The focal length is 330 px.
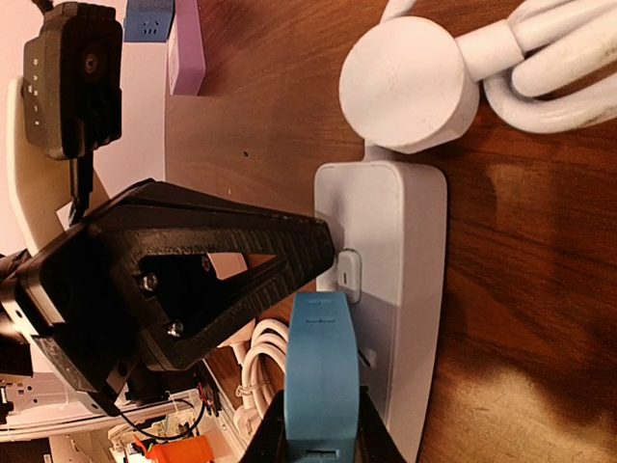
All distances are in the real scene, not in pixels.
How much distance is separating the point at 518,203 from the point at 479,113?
0.100ft

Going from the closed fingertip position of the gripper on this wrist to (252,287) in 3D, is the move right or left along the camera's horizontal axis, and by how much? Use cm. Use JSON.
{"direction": "left", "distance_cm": 2.3}

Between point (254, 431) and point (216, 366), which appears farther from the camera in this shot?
point (216, 366)

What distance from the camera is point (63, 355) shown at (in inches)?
3.04

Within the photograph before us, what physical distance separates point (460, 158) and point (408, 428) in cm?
10.2

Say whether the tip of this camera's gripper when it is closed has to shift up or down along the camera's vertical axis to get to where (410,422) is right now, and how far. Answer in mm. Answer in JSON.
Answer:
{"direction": "down", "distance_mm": 20}

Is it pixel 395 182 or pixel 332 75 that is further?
pixel 332 75

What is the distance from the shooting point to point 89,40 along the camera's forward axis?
3.13 inches

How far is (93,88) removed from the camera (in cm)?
8.9

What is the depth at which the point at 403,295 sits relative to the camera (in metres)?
0.092

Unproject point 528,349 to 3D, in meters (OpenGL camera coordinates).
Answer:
(0.068, -0.038, -0.083)

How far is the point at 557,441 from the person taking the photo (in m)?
0.070

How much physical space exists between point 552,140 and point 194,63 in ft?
1.114

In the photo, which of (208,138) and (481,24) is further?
(208,138)

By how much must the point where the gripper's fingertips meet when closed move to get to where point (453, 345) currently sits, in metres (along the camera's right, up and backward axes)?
(0.050, 0.012, -0.016)

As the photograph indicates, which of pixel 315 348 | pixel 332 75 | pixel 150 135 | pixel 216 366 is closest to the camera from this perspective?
pixel 315 348

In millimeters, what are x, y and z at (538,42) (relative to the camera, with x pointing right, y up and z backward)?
(51, 42, -53)

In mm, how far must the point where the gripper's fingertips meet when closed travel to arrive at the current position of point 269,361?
173

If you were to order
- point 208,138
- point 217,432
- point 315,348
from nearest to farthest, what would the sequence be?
1. point 315,348
2. point 208,138
3. point 217,432

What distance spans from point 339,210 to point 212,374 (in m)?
0.450

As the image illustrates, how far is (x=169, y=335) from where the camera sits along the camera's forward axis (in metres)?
0.107

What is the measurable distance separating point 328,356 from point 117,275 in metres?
0.074

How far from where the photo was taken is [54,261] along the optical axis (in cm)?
7.5

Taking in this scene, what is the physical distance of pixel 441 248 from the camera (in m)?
0.099

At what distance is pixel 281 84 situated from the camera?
0.604 feet

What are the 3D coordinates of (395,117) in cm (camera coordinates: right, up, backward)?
(2.0, 2.8, -7.6)

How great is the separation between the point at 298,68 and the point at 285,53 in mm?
19
